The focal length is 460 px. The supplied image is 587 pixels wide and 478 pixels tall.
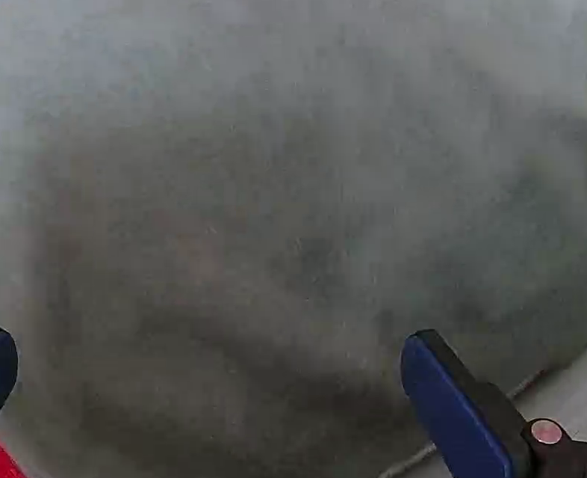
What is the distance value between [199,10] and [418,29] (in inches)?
3.11

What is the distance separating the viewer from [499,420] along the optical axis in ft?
0.26

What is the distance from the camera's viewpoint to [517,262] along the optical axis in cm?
13.7

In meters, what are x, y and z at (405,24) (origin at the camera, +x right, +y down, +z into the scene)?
(0.043, -0.074, 0.149)

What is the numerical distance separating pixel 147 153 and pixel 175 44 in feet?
0.13

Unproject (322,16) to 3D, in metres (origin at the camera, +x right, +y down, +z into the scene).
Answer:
(0.012, -0.076, 0.147)

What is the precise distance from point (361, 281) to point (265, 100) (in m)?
0.06

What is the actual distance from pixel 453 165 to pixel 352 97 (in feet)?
0.13

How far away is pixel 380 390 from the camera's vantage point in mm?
127

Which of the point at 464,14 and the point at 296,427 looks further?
the point at 464,14

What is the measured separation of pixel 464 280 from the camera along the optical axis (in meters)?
0.14

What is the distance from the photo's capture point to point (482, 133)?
0.14 metres

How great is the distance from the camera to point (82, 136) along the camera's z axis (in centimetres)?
13.3

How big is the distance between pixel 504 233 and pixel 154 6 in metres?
0.14

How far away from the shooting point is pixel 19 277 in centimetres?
12.0

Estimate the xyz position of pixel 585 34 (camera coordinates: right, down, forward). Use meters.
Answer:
(0.132, -0.081, 0.156)

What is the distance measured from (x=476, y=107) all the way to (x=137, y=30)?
0.12 meters

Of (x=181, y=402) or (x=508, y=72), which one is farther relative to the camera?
(x=508, y=72)

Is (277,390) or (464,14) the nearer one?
(277,390)

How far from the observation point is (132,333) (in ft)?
0.40

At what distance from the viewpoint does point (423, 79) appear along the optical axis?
14.6cm
